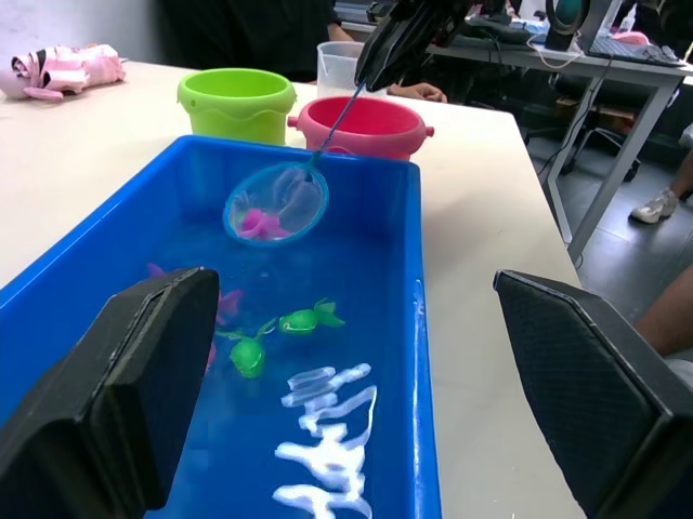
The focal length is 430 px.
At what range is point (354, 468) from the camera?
18.2cm

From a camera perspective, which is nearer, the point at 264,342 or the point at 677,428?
the point at 677,428

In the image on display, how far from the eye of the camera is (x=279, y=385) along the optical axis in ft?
0.706

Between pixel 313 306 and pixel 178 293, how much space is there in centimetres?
19.2

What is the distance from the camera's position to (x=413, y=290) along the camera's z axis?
200 millimetres

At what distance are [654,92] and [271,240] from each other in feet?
4.142

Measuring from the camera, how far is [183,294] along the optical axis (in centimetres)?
7.3

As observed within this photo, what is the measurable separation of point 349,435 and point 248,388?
0.056m

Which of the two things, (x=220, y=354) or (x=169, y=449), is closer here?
(x=169, y=449)

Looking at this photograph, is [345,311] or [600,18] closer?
[345,311]

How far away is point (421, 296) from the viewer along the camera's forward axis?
19.7cm

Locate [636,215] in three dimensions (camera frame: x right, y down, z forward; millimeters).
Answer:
(1276, -190, 1830)

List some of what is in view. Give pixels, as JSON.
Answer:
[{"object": "clear cup", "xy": [339, 62]}]

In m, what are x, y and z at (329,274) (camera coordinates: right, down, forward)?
(-0.010, 0.010, 0.289)

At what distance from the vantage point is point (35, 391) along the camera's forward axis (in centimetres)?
5.4

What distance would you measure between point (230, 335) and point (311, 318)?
47 mm

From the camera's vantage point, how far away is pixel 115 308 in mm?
66

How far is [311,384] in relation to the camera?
0.217 m
